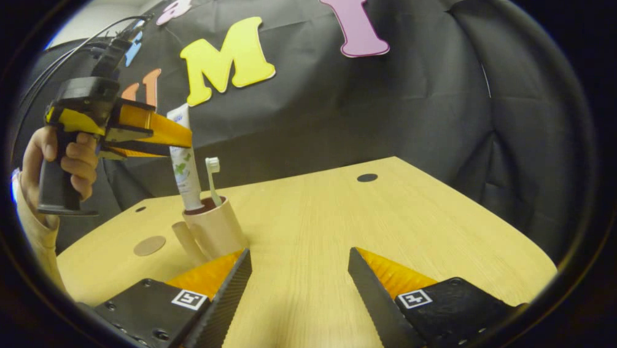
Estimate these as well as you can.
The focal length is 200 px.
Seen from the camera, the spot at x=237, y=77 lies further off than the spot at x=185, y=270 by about 30.3 centimeters.
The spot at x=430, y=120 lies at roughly 50.8 centimeters from the camera.
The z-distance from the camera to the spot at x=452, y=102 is 46.0 centimeters.
